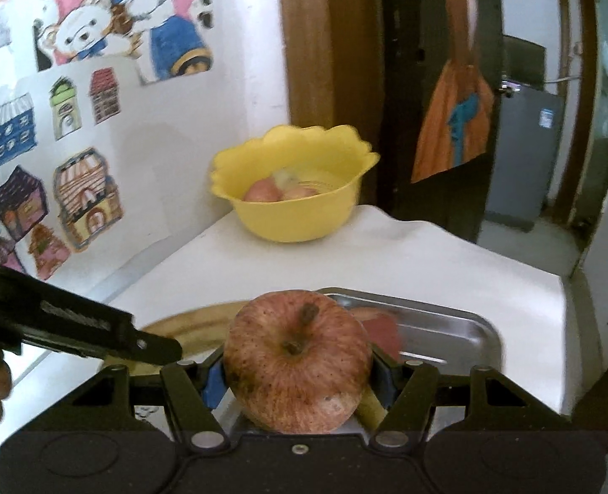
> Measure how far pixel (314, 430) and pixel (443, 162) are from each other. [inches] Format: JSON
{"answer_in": 35.9}
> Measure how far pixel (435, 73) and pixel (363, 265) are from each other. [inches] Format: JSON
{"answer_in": 23.4}
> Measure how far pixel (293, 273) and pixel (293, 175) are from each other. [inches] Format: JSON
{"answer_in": 6.7}
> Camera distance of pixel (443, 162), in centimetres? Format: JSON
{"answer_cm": 84.6}
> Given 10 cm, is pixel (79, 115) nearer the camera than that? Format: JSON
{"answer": false}
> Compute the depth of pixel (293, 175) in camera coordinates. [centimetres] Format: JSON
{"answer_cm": 46.7}
